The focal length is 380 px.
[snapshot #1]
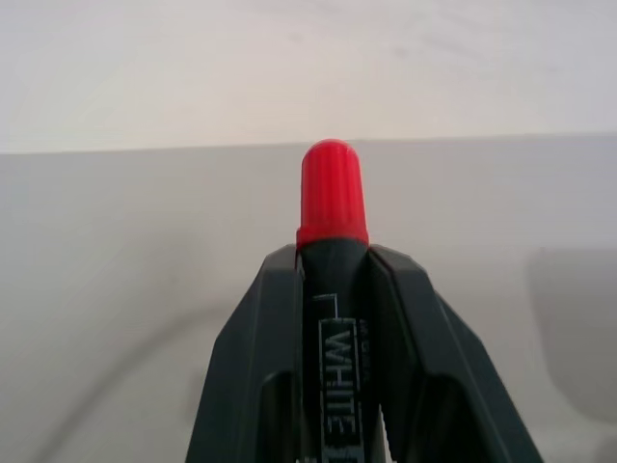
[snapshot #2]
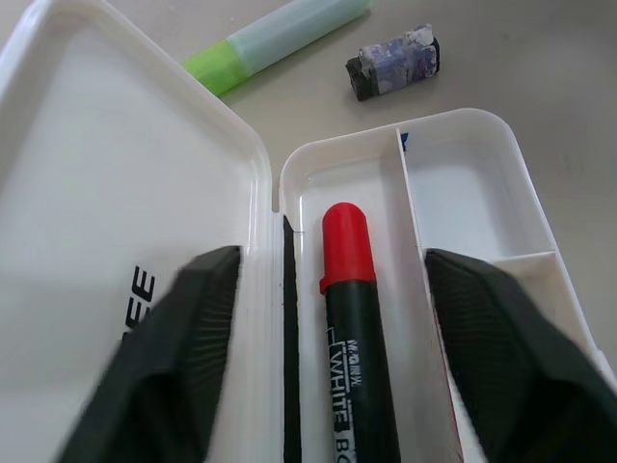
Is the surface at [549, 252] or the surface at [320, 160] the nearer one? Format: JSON {"estimate": "surface at [549, 252]"}
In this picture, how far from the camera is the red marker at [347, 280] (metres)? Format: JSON {"estimate_m": 0.131}
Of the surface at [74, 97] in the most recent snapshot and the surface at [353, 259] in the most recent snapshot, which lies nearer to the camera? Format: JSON {"estimate": "surface at [74, 97] in the most recent snapshot"}
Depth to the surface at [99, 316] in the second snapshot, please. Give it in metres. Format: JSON {"estimate_m": 0.084}
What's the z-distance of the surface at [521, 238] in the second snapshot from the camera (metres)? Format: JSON {"estimate_m": 0.130}
